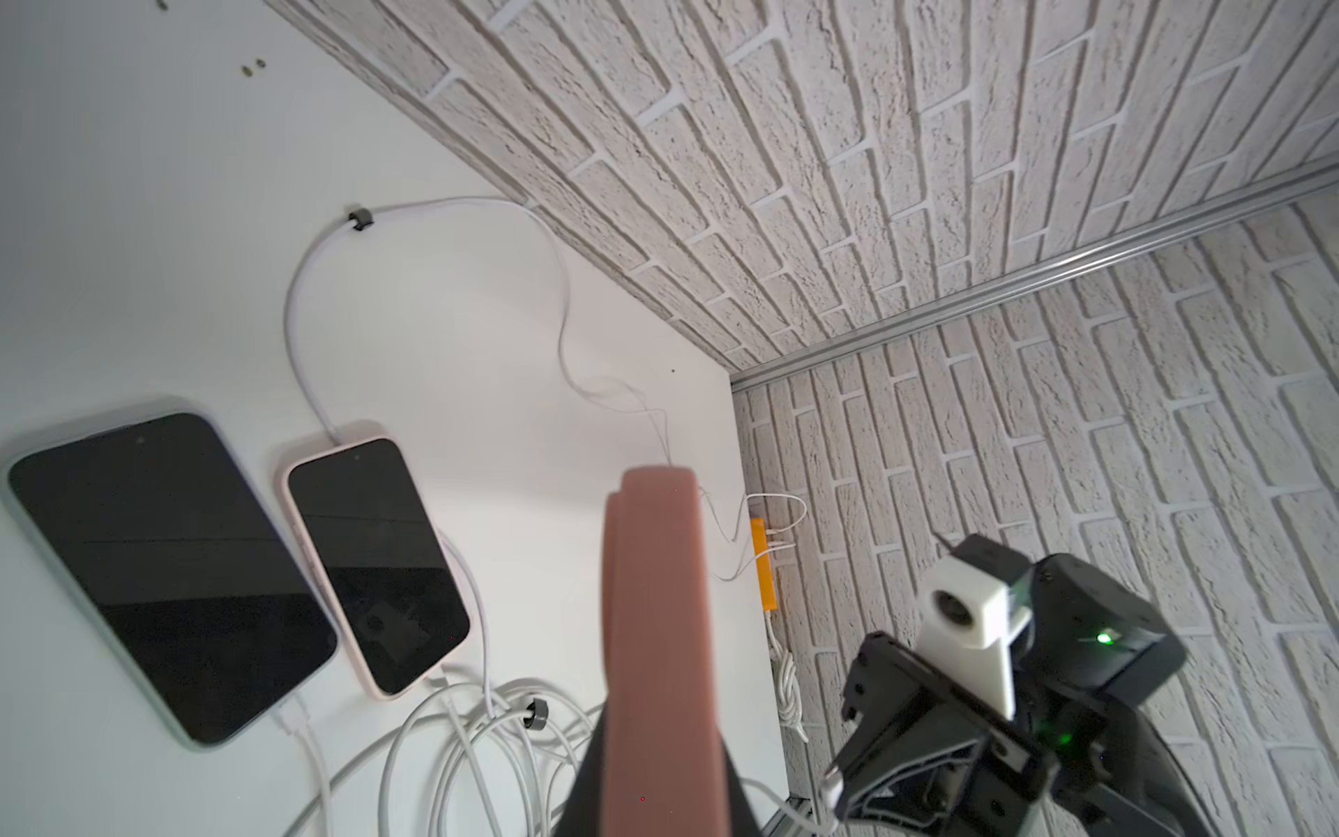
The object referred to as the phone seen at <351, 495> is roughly 5.9 in long.
